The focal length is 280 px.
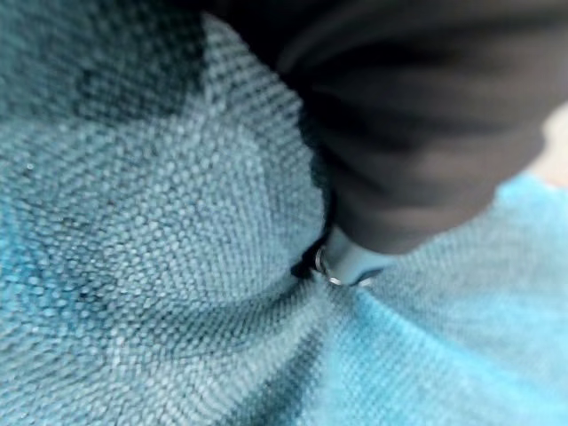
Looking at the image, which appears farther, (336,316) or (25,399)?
(336,316)

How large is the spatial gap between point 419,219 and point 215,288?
0.181ft

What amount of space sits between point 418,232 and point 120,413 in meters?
0.09

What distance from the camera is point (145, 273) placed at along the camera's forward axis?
72 millimetres

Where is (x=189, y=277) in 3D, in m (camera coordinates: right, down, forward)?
(-0.027, 0.013, 0.074)

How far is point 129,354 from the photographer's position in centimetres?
7.0

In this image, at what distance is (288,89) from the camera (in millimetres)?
65

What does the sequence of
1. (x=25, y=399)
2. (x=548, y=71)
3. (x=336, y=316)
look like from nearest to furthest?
(x=548, y=71)
(x=25, y=399)
(x=336, y=316)

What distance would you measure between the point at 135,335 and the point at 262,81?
70 mm

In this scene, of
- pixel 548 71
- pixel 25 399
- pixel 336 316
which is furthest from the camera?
pixel 336 316

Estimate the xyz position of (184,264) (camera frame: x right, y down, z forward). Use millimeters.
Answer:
(-28, 10, 74)

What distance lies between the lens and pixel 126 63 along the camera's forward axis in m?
0.06

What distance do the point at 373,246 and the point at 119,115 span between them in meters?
0.07

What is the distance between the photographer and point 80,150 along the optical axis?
0.06 metres

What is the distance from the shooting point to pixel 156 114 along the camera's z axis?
0.06 metres

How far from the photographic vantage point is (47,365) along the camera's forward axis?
64mm

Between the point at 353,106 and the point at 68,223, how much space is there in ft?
0.24

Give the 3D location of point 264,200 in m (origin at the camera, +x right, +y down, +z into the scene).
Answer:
(-0.006, -0.008, 0.075)

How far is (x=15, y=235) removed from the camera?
64mm

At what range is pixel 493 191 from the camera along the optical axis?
6.2 cm

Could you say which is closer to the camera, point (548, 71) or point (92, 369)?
point (548, 71)

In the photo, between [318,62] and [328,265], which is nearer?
[318,62]
